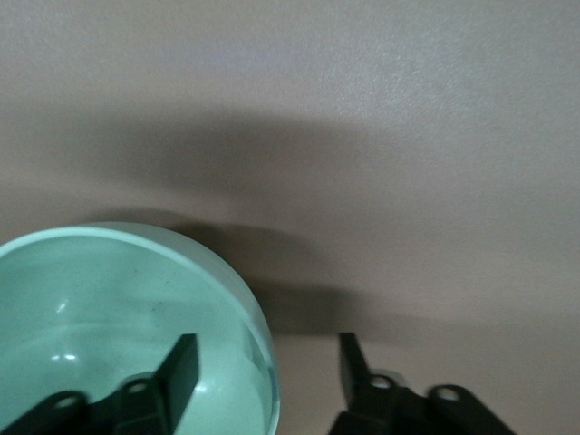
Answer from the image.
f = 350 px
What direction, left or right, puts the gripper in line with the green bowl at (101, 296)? For the green bowl at (101, 296), it's left.
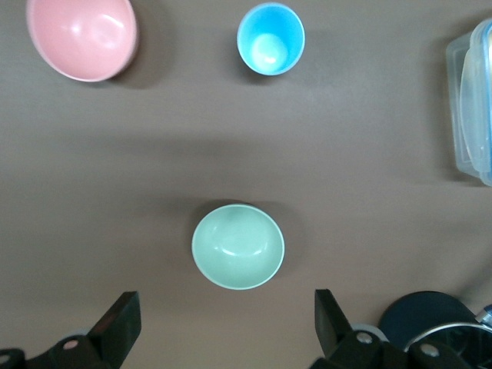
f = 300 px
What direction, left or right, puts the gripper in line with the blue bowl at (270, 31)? For the blue bowl at (270, 31), it's right.
